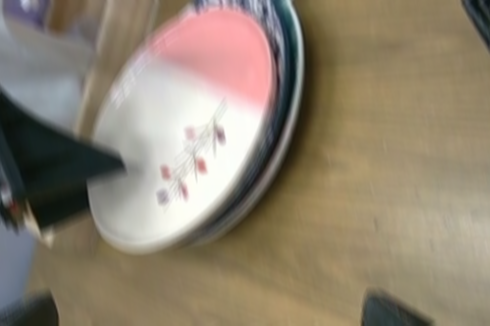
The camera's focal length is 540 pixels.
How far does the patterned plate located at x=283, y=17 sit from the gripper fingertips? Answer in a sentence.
The patterned plate located at x=283, y=17 sits 29.4 cm from the gripper's fingertips.

